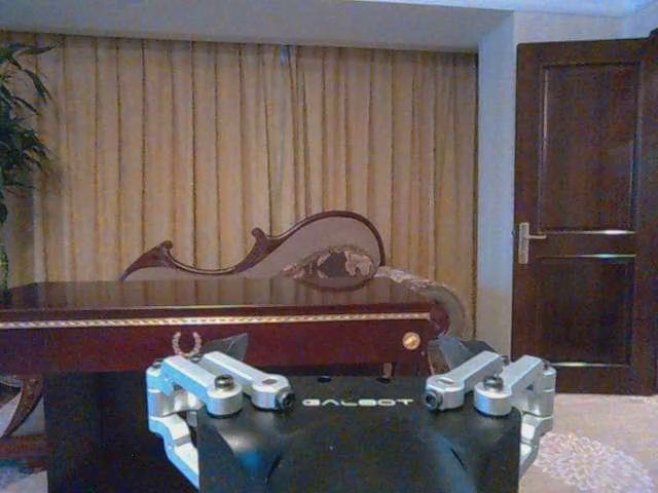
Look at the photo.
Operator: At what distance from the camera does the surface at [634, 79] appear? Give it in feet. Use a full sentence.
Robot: Measured from the camera, the surface at [634, 79] is 7.2 feet away.
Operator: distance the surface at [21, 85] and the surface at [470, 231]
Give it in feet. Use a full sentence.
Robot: The 3D distance between the surface at [21, 85] and the surface at [470, 231] comes to 11.4 feet.
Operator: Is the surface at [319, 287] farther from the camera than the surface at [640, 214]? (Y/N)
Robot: N
